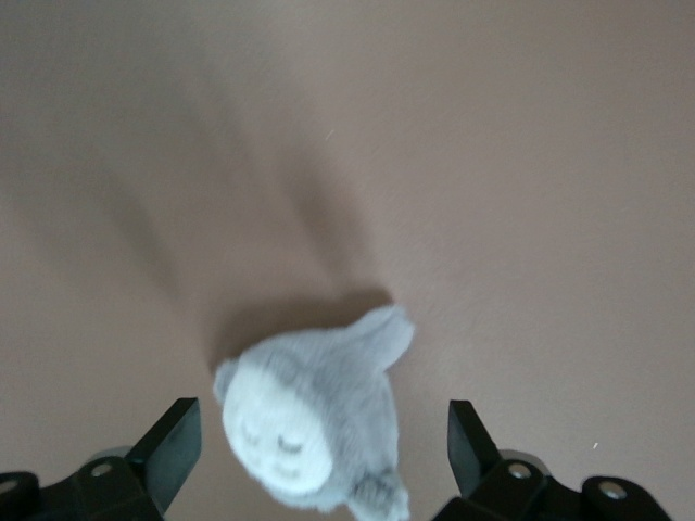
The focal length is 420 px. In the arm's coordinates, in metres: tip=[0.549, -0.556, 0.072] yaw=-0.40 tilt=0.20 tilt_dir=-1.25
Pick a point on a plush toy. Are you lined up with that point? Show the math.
Plush toy: at (313, 429)
Going straight down, the gripper lands at: (321, 399)
Error right in the picture ≈ -0.005 m
Error up in the picture ≈ -0.012 m
Picture right, in the arm's axes = (cos(yaw), sin(yaw)) = (cos(-0.40), sin(-0.40)) = (0.921, -0.389)
Picture up, in the arm's axes = (-sin(yaw), cos(yaw)) = (0.389, 0.921)
Move = error right × picture right + error up × picture up = -0.005 × (0.921, -0.389) + (-0.012) × (0.389, 0.921) = (-0.009, -0.009) m
New position = tip + move = (0.549, -0.556) + (-0.009, -0.009) = (0.540, -0.565) m
Distance to move = √((-0.009)² + (-0.009)²) = 0.013 m
Lined up (within 0.02 m)? 0.013 < 0.02, so yes
